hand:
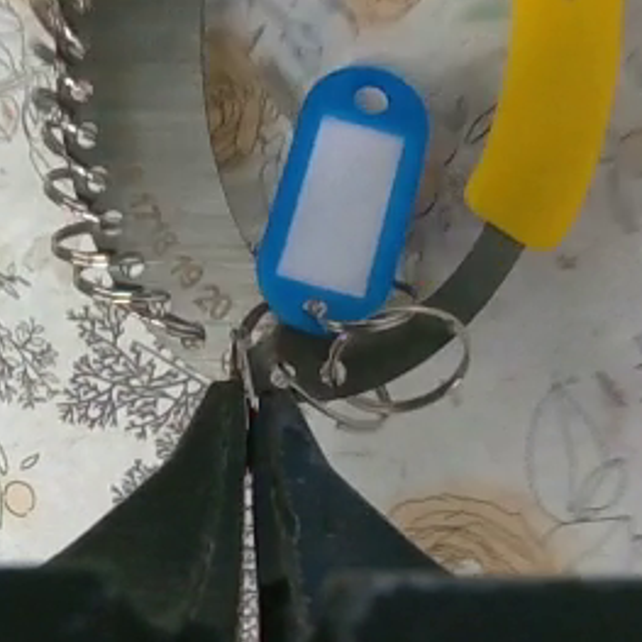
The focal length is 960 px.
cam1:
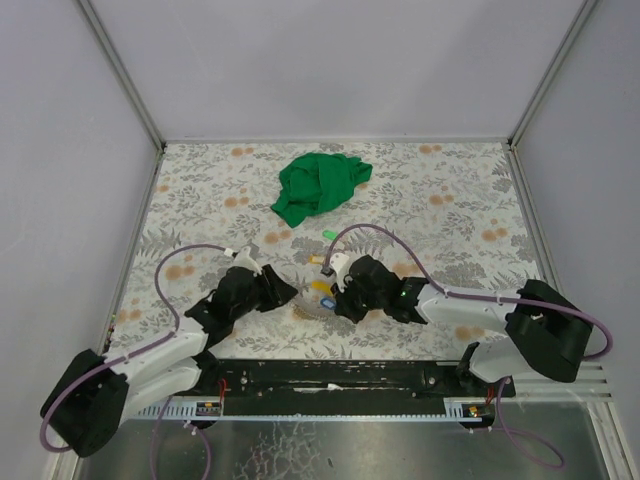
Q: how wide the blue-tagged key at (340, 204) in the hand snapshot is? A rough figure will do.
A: 2 centimetres
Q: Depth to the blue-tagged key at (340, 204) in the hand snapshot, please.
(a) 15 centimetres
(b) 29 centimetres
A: a
